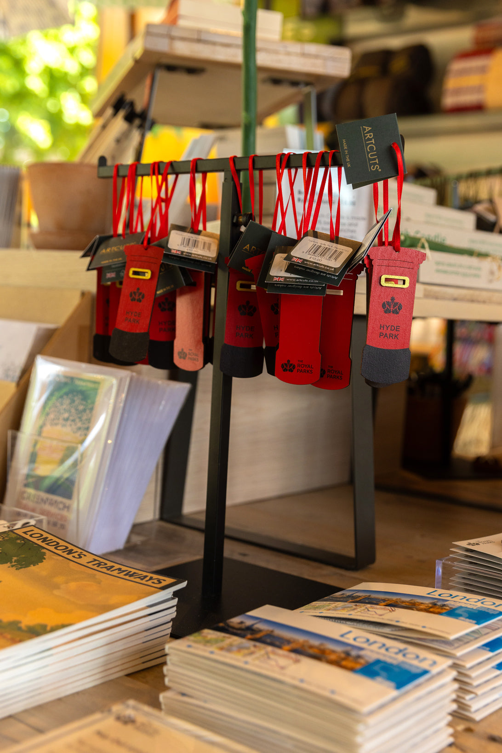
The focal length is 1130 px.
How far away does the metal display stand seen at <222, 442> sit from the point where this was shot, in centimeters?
106.2 cm
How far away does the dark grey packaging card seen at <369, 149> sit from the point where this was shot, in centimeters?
95.7 cm
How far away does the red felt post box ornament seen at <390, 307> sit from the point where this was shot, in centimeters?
96.9 cm
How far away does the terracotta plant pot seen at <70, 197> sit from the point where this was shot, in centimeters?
132.7 cm
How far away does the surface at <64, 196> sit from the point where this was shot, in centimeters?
132.7 cm
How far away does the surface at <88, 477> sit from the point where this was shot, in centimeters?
115.6 cm
